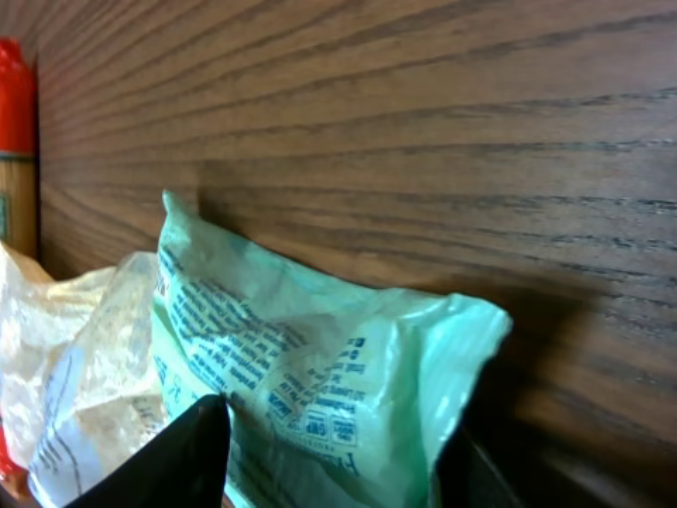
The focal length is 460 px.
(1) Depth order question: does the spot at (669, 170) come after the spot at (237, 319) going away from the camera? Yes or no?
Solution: no
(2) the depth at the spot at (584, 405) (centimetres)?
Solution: 7.9cm
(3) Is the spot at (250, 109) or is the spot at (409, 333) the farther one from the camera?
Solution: the spot at (250, 109)
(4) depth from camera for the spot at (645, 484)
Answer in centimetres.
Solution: 7.4cm
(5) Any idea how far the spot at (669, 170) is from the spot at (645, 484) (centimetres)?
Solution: 5.0cm
